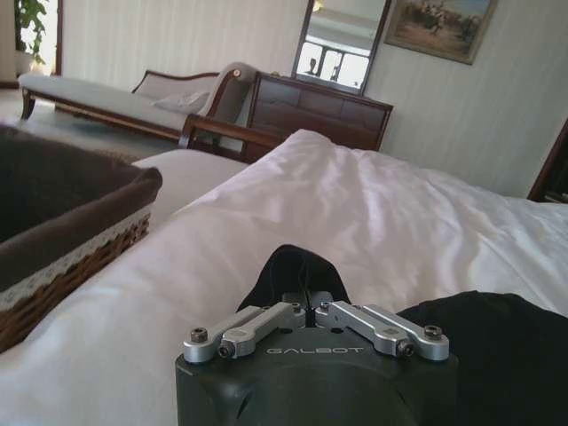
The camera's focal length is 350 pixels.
In terms of depth, which comes first from the camera: pixel x=427, y=41 or pixel x=26, y=332? -> pixel x=26, y=332
how far is it pixel x=26, y=332 to pixel x=481, y=163
Report lengths in cm. -> 375cm
Say the depth of pixel x=185, y=76. Report lengths in cm. -> 336cm
Guess how far pixel x=308, y=35 is from the lens. Report lengths in cm. -> 317cm
Quick one: depth of pixel x=481, y=163 (cm)? -> 333cm
From pixel x=102, y=19, how far is pixel x=427, y=41 (cm)? -> 304cm
Would you say pixel x=102, y=19 lies more than 700cm from where the camera is? Return a boolean. -> false
